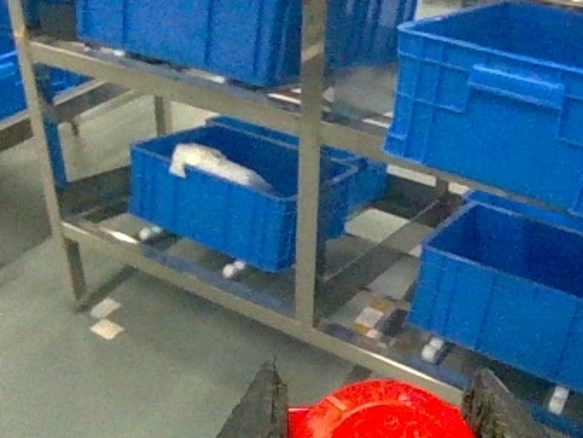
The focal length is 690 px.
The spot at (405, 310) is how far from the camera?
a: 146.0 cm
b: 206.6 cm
a
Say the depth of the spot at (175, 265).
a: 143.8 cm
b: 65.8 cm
a
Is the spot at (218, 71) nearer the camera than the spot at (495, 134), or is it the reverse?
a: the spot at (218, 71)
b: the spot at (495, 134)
b
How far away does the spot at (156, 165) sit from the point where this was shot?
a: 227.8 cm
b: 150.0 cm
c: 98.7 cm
b
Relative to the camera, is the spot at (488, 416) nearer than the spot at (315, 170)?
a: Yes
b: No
a
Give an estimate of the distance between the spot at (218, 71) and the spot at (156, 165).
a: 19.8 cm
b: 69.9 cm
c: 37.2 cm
c
